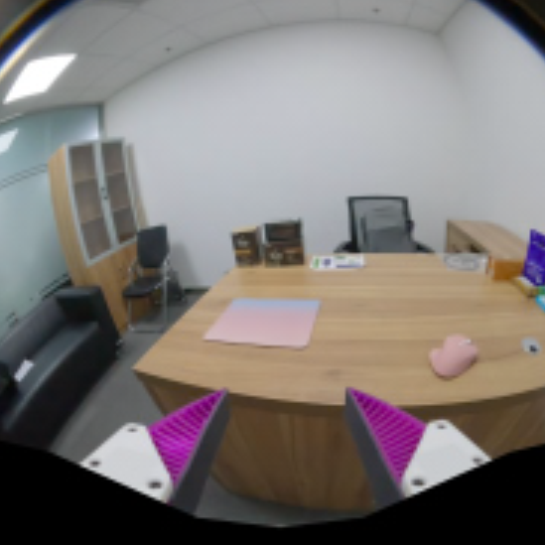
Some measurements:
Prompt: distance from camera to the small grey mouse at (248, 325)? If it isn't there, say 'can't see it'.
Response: can't see it

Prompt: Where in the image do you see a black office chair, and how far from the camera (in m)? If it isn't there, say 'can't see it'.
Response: (385, 227), 1.48 m

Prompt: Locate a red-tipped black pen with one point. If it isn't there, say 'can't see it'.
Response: can't see it

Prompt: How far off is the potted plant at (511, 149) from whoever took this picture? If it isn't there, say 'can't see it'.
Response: can't see it

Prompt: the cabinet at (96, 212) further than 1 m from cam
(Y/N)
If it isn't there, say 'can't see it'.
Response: Y.

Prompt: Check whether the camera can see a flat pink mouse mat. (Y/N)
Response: Y.

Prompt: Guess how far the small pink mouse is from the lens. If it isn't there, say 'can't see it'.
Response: 0.37 m.

